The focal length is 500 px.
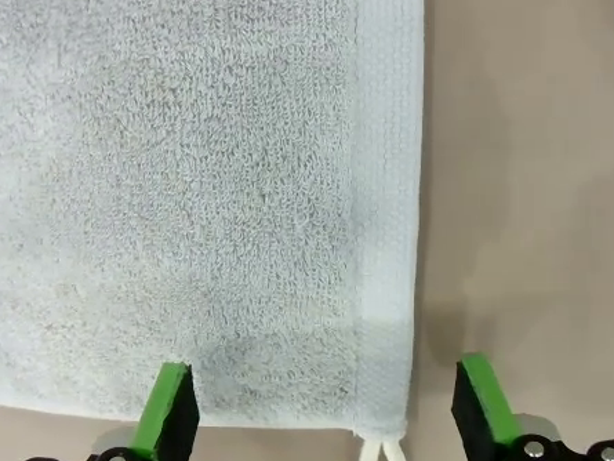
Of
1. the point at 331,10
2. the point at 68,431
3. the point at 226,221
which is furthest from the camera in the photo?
the point at 68,431

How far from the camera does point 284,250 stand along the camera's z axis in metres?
0.142

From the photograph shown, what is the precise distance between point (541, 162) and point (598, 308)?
55mm

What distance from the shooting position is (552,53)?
119mm

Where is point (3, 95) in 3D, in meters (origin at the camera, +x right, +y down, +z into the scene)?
(-0.094, -0.042, 0.131)

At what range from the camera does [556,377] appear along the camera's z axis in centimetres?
15.2

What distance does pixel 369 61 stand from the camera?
124 mm

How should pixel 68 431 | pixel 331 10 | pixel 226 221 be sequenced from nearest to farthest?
pixel 331 10, pixel 226 221, pixel 68 431

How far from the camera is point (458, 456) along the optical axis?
0.165 meters

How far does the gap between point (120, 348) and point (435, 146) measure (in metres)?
0.118

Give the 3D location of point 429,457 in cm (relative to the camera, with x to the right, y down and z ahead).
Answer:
(4.4, 8.2, 16.5)

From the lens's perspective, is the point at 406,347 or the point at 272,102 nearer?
the point at 272,102

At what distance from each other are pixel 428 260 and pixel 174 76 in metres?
0.087

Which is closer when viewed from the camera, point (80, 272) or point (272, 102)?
point (272, 102)

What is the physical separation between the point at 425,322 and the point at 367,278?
0.92 inches

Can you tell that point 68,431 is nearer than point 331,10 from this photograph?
No

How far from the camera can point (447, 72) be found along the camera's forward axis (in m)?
0.123

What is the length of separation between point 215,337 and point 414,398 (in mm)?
68

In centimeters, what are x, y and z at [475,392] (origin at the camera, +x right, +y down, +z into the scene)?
(4.2, 4.0, 11.5)

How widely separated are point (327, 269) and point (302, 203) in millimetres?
21

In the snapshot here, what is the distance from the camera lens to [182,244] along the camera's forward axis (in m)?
0.144

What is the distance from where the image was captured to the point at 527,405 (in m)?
0.156

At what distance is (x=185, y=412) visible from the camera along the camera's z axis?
0.128m
